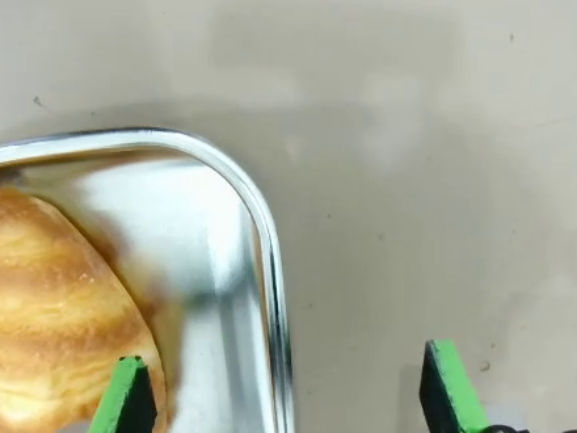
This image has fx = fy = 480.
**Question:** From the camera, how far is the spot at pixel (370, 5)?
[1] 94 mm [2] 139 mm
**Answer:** 2

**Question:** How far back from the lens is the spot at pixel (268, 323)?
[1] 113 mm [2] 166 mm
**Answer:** 2

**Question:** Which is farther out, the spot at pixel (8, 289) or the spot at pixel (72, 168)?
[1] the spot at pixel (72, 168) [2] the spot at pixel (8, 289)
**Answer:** 1

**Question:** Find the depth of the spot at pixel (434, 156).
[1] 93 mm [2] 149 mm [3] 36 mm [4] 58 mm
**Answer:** 2

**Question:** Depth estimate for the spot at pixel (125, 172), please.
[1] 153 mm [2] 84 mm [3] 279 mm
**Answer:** 1

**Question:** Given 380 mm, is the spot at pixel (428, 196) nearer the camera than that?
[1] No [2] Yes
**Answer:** 2

